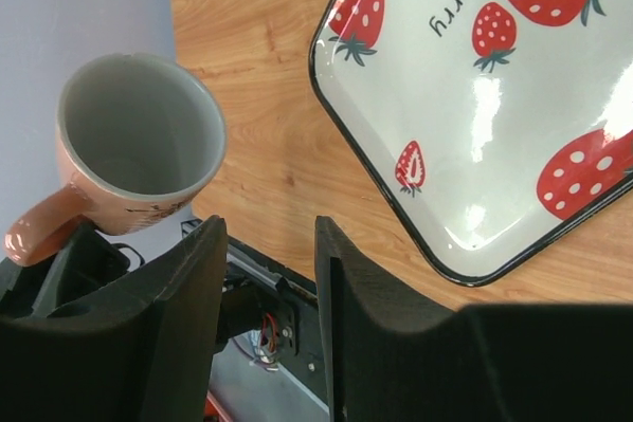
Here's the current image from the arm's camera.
Of the two sideways gaps around the mug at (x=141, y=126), is the gap to the left border the larger one? -> No.
From the camera's perspective, should a hand pushing the mug sideways away from the gripper start on its left or right side? -> Right.
